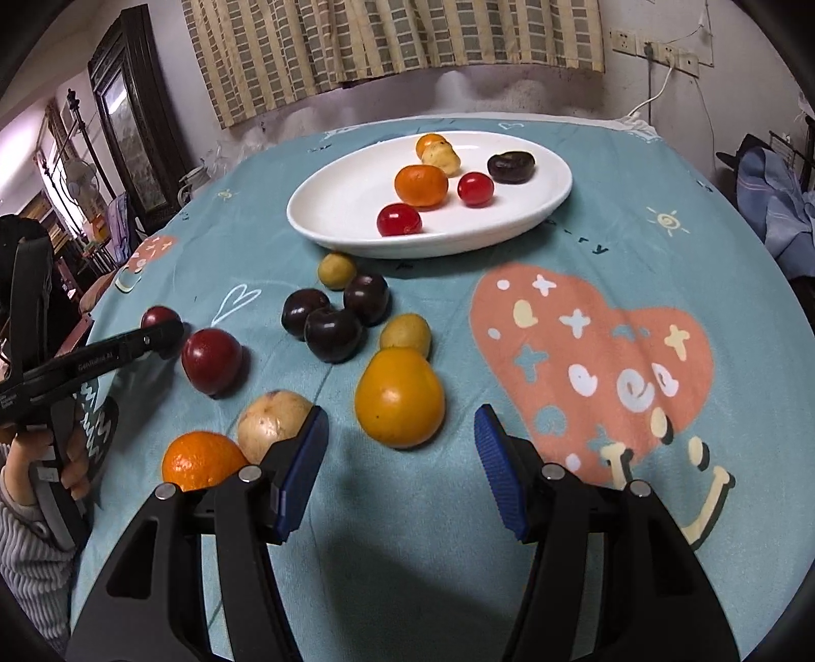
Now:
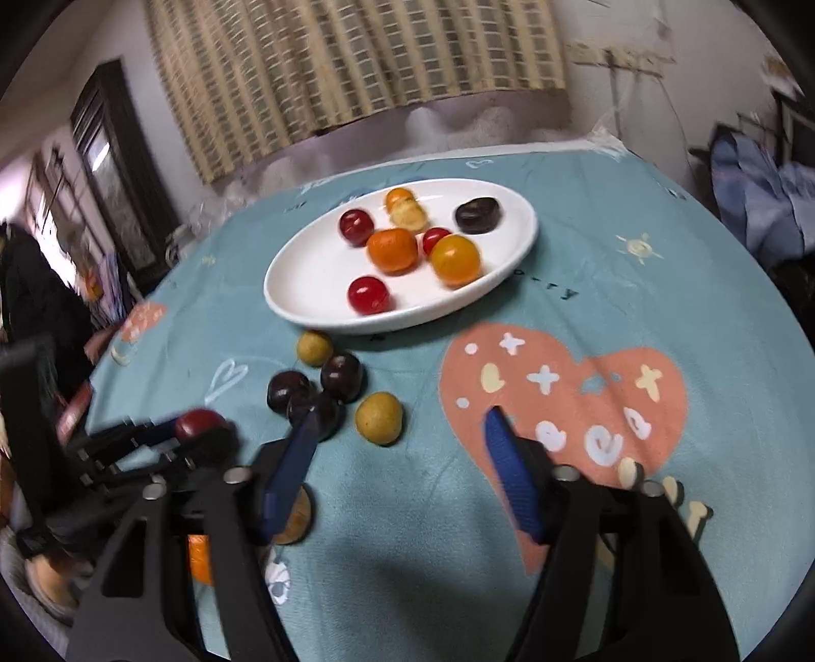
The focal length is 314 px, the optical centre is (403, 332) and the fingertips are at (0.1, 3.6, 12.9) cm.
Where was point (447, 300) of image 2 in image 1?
[481, 233]
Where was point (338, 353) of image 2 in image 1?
[364, 274]
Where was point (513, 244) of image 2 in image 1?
[547, 194]
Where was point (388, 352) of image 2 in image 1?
[416, 279]
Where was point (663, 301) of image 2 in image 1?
[690, 271]
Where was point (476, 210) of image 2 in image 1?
[511, 161]
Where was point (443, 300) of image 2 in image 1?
[477, 232]
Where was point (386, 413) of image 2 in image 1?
[414, 335]
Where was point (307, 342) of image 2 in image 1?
[330, 263]
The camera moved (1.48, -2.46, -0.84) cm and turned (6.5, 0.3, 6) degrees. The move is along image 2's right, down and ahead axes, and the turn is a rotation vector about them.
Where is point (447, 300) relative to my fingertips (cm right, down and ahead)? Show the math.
Same point in image 1: (481, 233)
Lens distortion: too large to triangulate
Depth ≈ 18.2 cm
Right of the camera = (x - centre x) × depth / focal length = (447 - 403) × 18.2 / 314 = 2.6 cm
Down from the camera = (y - centre y) × depth / focal length = (300 - 332) × 18.2 / 314 = -1.9 cm
From the fingertips = (right, down, depth) - fingertips = (2.6, -1.9, 18.2) - (0.1, 3.6, 12.9) = (2.5, -5.5, 5.3) cm
Between the fingers? no
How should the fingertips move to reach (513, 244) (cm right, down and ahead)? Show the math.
Same point in image 1: (547, 194)
Lens distortion: too large to triangulate
Depth ≈ 24.2 cm
Right of the camera ≈ 9.1 cm
Down from the camera ≈ -7.3 cm
From the fingertips = (right, down, depth) - fingertips = (9.1, -7.3, 24.2) - (0.1, 3.6, 12.9) = (9.0, -10.9, 11.3) cm
Between the fingers? no
